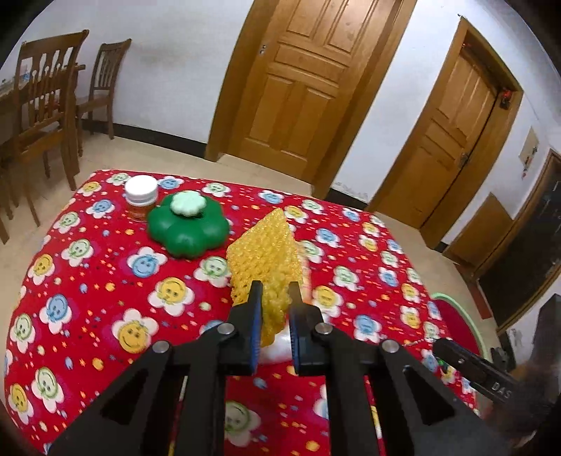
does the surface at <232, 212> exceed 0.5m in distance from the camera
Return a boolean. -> False
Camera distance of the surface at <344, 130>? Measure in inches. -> 52.4in.
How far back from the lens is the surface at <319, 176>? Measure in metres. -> 1.607m.
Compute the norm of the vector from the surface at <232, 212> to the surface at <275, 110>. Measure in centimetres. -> 147.5cm.
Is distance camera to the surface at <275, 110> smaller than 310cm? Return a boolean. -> True
